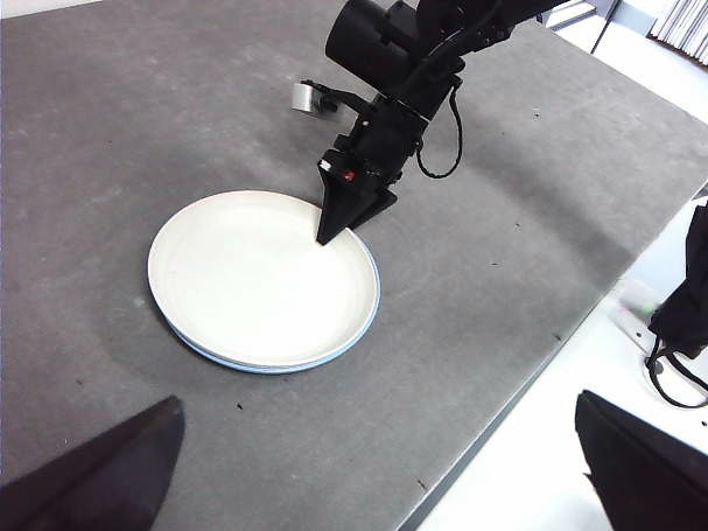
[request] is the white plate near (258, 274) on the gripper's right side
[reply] No
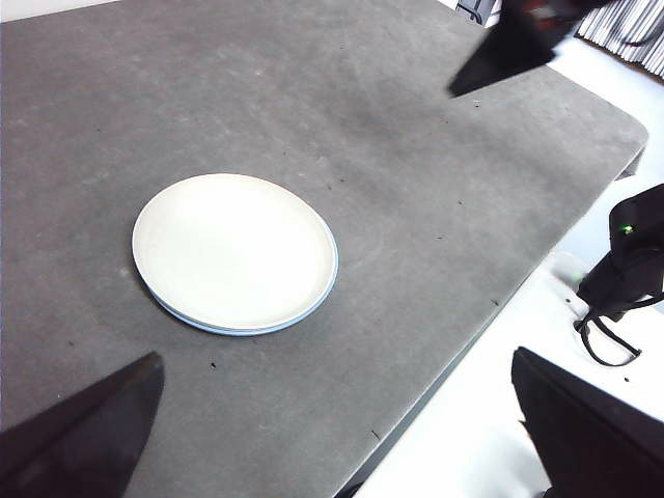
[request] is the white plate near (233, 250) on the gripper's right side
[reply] No
